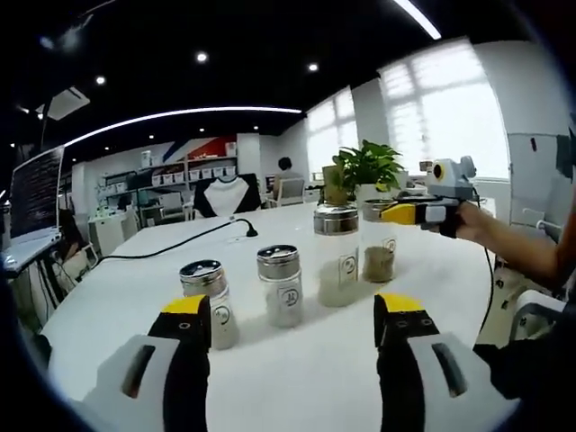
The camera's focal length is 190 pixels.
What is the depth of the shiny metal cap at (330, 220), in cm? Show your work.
Physical size ~ 5.0 cm
Edge pixels: (314, 220), (357, 220)
Size in pixels = 357 - 314 = 43 px
Distance = focal length * physical size / size in pixels = 190 * 5.0 / 43 = 22.1 cm
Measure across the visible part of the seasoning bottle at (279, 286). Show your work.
Physical size ~ 3.8 cm
Edge pixels: (264, 288), (301, 284)
Size in pixels = sqrt((301 - 264)**2 + (288 - 284)**2) = 37 px
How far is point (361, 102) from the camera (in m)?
2.598
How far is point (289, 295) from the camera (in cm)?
18.1
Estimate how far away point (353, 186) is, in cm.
95.2
